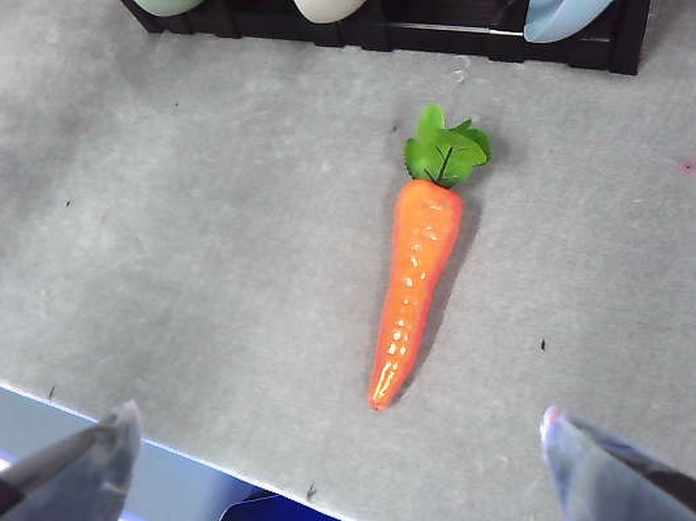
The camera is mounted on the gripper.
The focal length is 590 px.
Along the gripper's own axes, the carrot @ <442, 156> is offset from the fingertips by 6 cm right, 3 cm up and 24 cm forward.
